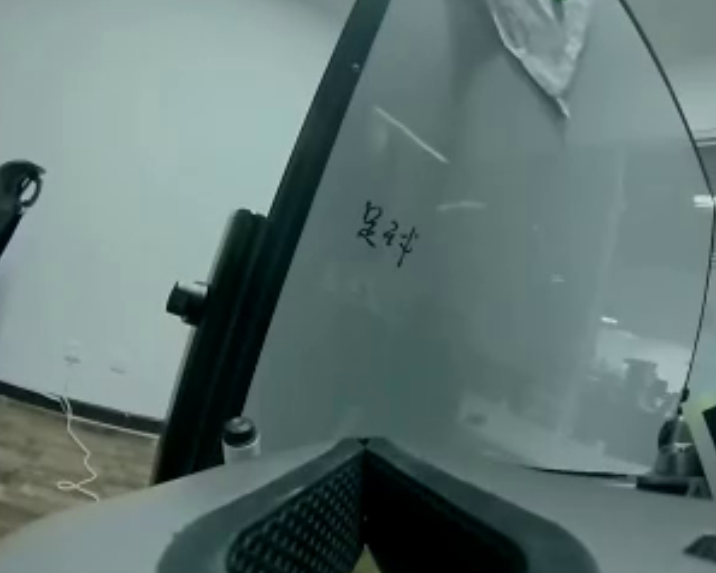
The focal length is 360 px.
Operator: Distance from camera to the surface at [100, 244]: does it exceed 3000 mm?
1: No
2: Yes
Robot: 1
Operator: depth from camera for the surface at [73, 179]
1: 773 mm
2: 1557 mm
Robot: 2
Operator: Please identify which of the surface at [579, 345] and the surface at [459, 492] is nearest the camera.
1: the surface at [579, 345]
2: the surface at [459, 492]
Robot: 2
Operator: How far back from the lens is the surface at [167, 51]?
1: 2867 mm
2: 1666 mm
Robot: 2
Operator: Guess how far the surface at [304, 309] is from the lens.
1: 131 mm
2: 46 mm
3: 78 mm
4: 221 mm
Robot: 4
Operator: What's the camera's distance to the surface at [403, 87]?
1: 233 mm
2: 159 mm
Robot: 1
